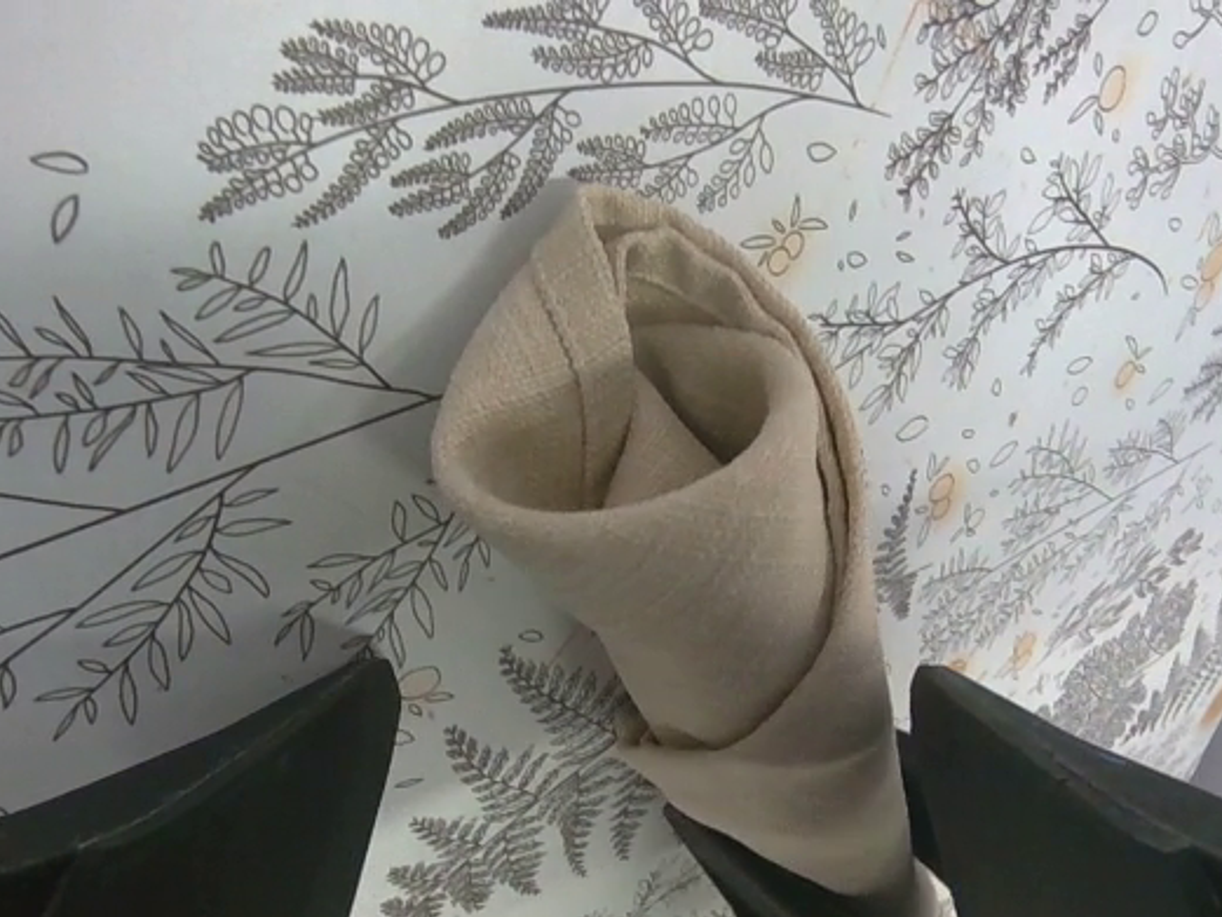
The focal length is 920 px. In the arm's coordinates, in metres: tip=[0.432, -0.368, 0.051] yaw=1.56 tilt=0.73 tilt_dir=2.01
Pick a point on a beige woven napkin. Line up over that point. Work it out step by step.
Beige woven napkin: at (646, 439)
Going straight down, the gripper lands at: (648, 682)
Offset right in the picture ≈ 0.006 m
Offset up in the picture ≈ 0.039 m
Picture right, in the arm's axes = (cos(yaw), sin(yaw)) = (cos(1.56), sin(1.56)) = (0.011, 1.000)
Picture up, in the arm's axes = (-sin(yaw), cos(yaw)) = (-1.000, 0.011)
Move = offset right × picture right + offset up × picture up = 0.006 × (0.011, 1.000) + 0.039 × (-1.000, 0.011) = (-0.039, 0.006) m
Goal = tip + move = (0.432, -0.368) + (-0.039, 0.006) = (0.393, -0.362) m
Length of the move = √((-0.039)² + 0.006²) = 0.039 m
Lined up before moving (within 0.02 m)? 0.039 ≥ 0.02, so no
